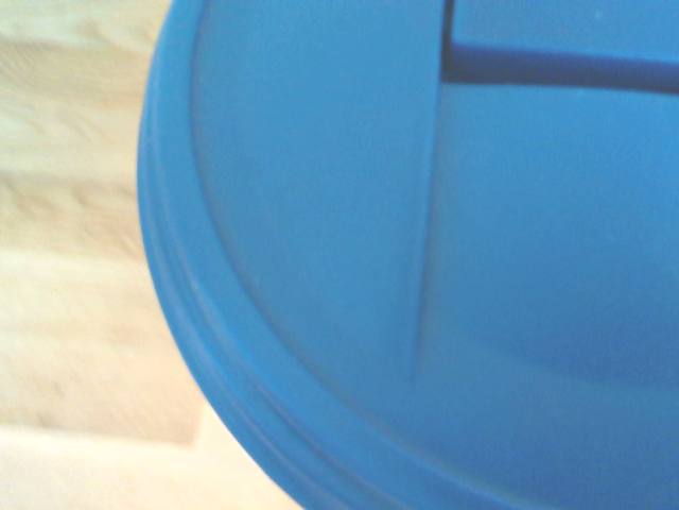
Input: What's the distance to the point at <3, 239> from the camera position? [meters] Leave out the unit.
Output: 0.380
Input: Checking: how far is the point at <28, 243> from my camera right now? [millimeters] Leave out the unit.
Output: 380
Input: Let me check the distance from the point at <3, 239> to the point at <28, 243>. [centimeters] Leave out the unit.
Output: 1.5
